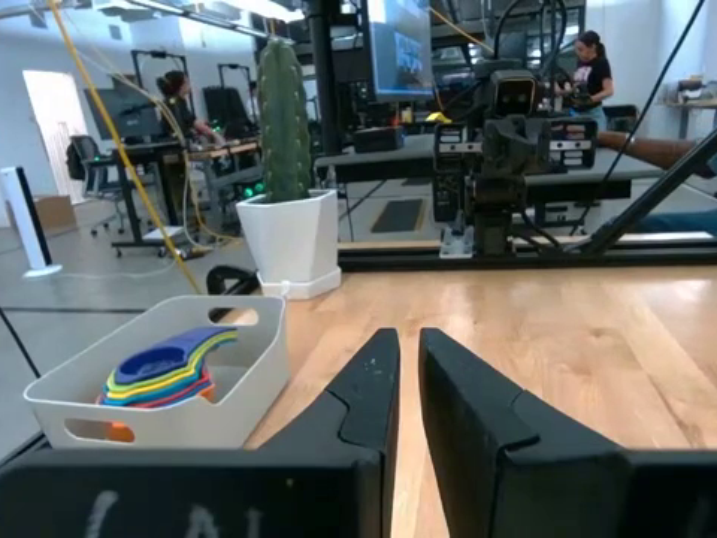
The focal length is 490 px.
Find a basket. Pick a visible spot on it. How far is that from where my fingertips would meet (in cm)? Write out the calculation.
Where the fingertips would meet: at (411, 358), depth: about 11.0 cm
Basket: at (202, 423), depth: about 32.5 cm
Ahead = object depth - fingertip depth = 32.5 - 11.0 = 21.5 cm
Right of the fingertips: about -12.1 cm
Down from the fingertips: about 8.2 cm
Total distance = sqrt(ahead^2 + right^2 + down^2) = sqrt(21.5^2 + (-12.1)^2 + 8.2^2) = 26.0 cm
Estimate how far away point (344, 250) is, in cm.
83.9
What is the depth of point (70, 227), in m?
5.400
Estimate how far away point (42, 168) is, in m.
5.610
